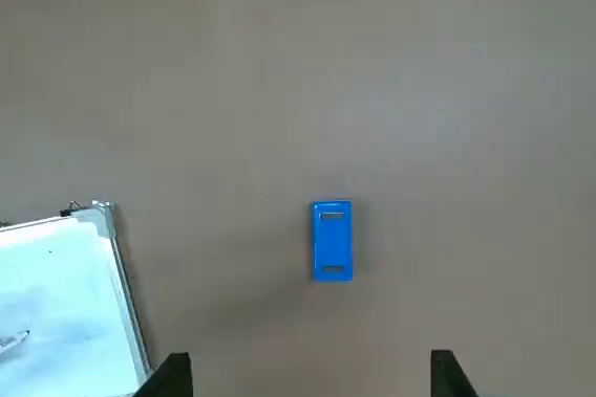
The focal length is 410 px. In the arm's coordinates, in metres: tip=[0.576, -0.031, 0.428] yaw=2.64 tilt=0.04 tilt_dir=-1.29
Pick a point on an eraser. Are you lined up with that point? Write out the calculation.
Eraser: pixel (333, 239)
Where the gripper would land: (339, 226)
Error right in the image ≈ -0.009 m
Error up in the image ≈ -0.016 m
Image right, in the arm's axes = (cos(yaw), sin(yaw)) = (cos(2.64), sin(2.64)) = (-0.877, 0.481)
Image up, in the arm's axes = (-sin(yaw), cos(yaw)) = (-0.481, -0.877)
Move = error right × image right + error up × image up = -0.009 × (-0.877, 0.481) + (-0.016) × (-0.481, -0.877) = (0.016, 0.010) m
New position = tip + move = (0.576, -0.031) + (0.016, 0.010) = (0.592, -0.021) m
Distance to move = √(0.016² + 0.010²) = 0.019 m
Lined up (within 0.02 m)? 0.019 < 0.02, so yes
